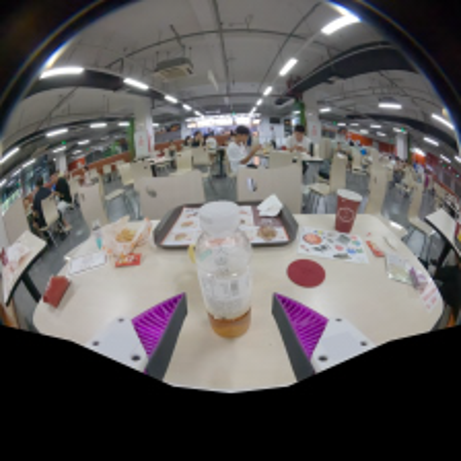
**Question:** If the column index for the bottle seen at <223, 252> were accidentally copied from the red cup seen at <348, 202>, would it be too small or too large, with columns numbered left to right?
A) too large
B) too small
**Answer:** A) too large

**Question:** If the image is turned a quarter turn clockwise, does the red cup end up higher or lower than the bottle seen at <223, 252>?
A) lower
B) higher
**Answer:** A) lower

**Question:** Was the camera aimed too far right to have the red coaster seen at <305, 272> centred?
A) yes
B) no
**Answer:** B) no

